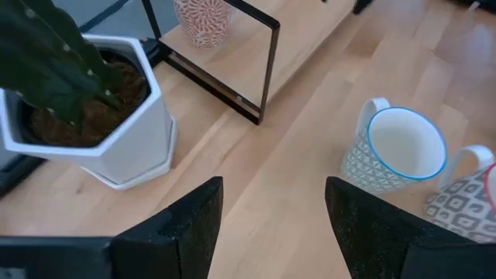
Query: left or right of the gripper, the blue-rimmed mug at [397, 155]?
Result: right
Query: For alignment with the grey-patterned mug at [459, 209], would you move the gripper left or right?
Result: right
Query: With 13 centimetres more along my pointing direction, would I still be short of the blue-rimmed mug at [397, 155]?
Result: yes
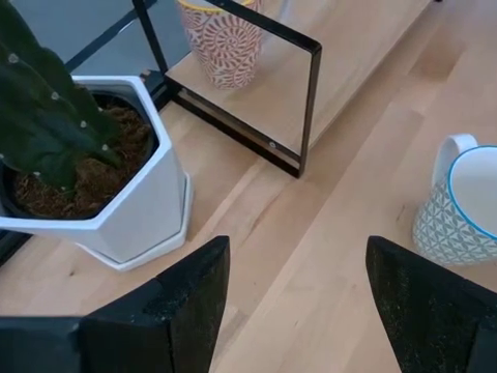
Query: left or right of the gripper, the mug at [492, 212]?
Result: right
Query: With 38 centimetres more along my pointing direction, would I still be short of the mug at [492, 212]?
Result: no
